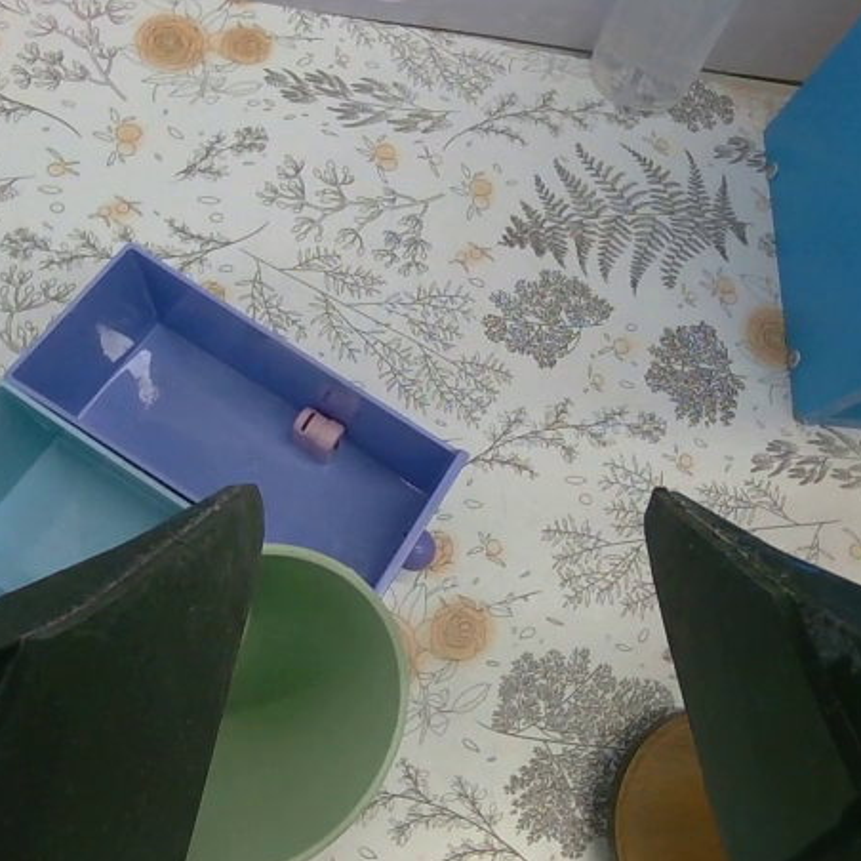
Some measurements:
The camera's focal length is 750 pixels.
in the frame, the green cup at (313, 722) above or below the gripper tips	below
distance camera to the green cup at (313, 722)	23.3 cm
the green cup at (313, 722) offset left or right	left 4.5 cm
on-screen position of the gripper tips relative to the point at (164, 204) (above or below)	below
